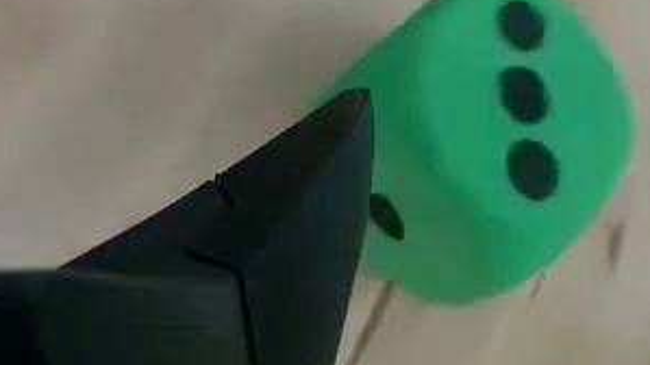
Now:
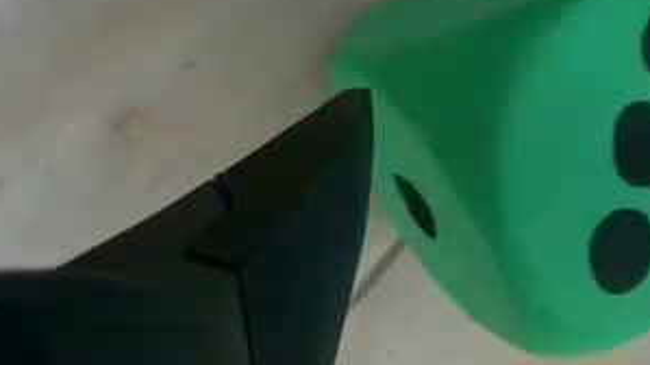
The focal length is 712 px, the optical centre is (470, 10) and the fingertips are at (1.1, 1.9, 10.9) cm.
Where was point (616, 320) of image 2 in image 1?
[547, 222]
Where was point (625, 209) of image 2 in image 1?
[524, 139]
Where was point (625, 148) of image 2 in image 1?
[512, 99]
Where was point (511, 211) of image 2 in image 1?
[442, 152]
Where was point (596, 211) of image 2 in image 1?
[503, 142]
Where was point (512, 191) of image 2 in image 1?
[438, 135]
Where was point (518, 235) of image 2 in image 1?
[452, 167]
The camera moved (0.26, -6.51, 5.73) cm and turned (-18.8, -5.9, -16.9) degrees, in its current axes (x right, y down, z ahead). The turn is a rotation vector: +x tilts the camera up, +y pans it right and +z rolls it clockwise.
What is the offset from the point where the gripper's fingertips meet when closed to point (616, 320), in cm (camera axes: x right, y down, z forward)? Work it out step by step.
Match in image 1: (547, 222)
Lens distortion: small
With the camera's turn undone = (547, 222) rotated by (18.8, 5.9, 16.9) degrees = (587, 10)
Parallax in y = 10 - 320 = -310 px
Pixels from centre = 10 - 10 = 0 px
Depth = (focal length * move down - pixels from centre * move ahead) / parallax = (712 * (-6.51) - 0 * 5.73) / (-310) = (-4635.12 - 0) / (-310) = -4635.12 / (-310) = 15.0 cm
Right of the camera = (x - centre x) * depth / focal length = (616 - 470) * 15.0 / 712 = 3.1 cm
Down from the camera = (y - centre y) * depth / focal length = (320 - 10) * 15.0 / 712 = 6.5 cm
From the fingertips = (right, down, depth) - fingertips = (3.1, 6.5, 15.0) - (1.1, 1.9, 10.9) = (2.0, 4.6, 4.1) cm
Is that point where the fingertips would close? no
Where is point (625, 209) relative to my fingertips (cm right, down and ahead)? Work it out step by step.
Match in image 1: (524, 139)
Lens distortion: small
With the camera's turn undone = (524, 139) rotated by (18.8, 5.9, 16.9) degrees = (592, -72)
Parallax in y = -72 - 209 = -281 px
Pixels from centre = -72 - 10 = -82 px
Depth = (focal length * move down - pixels from centre * move ahead) / parallax = (712 * (-6.51) - (-82) * 5.73) / (-281) = (-4635.12 - (-469.86)) / (-281) = -4165.26 / (-281) = 14.8 cm
Right of the camera = (x - centre x) * depth / focal length = (625 - 470) * 14.8 / 712 = 3.2 cm
Down from the camera = (y - centre y) * depth / focal length = (209 - 10) * 14.8 / 712 = 4.1 cm
From the fingertips = (right, down, depth) - fingertips = (3.2, 4.1, 14.8) - (1.1, 1.9, 10.9) = (2.1, 2.2, 3.9) cm
Is that point where the fingertips would close? no
